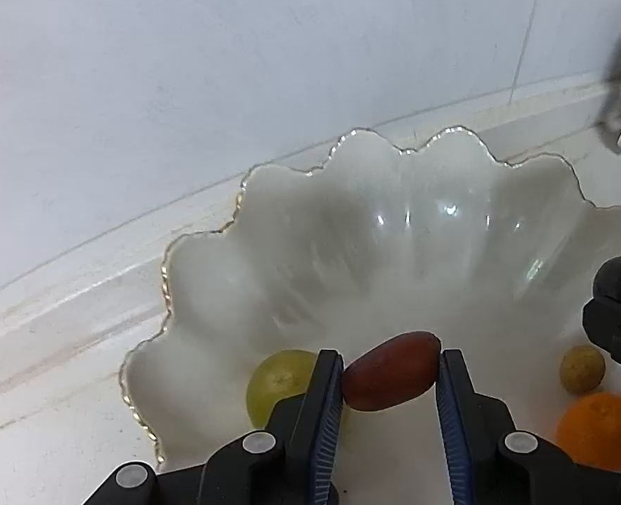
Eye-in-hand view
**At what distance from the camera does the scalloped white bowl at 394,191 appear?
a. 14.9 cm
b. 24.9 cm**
b.

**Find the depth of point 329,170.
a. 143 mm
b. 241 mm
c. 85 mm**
b.

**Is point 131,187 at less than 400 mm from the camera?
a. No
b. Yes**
b.

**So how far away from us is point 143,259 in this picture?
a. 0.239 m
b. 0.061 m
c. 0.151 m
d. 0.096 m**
a.

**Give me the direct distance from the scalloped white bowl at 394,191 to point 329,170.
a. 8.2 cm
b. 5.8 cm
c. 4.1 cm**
c.

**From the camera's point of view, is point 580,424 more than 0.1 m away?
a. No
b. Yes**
b.

